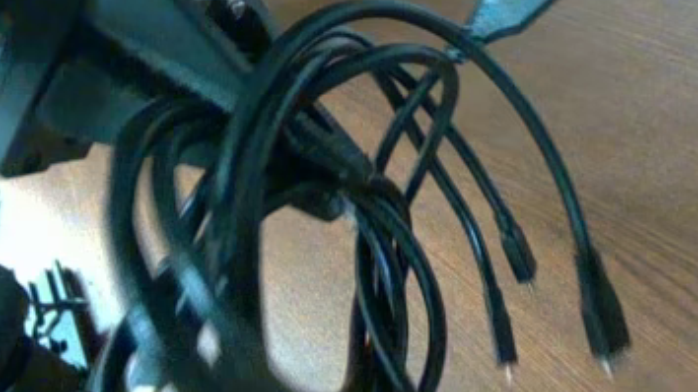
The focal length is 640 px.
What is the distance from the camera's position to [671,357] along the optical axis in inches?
13.42

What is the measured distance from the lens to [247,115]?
0.456 feet

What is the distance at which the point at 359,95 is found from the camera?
636mm

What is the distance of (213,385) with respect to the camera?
4.48 inches

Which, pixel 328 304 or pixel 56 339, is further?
pixel 56 339

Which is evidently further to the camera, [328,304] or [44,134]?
[328,304]

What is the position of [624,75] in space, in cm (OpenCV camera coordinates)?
(21.6, -9.4, 49.8)

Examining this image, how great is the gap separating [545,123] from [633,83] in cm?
7.2

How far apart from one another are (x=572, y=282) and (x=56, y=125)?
0.325 metres

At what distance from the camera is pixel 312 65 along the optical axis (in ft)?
0.481

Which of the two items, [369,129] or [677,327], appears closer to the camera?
[677,327]

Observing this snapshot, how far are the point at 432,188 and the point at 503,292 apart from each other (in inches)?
4.78

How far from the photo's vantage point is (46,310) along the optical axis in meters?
0.587

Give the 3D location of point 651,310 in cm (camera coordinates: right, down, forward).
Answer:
(17.3, 6.6, 36.3)

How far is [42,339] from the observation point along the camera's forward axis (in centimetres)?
55.9

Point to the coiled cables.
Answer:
[304,257]

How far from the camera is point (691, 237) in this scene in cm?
38.2

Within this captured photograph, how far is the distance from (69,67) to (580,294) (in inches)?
12.58
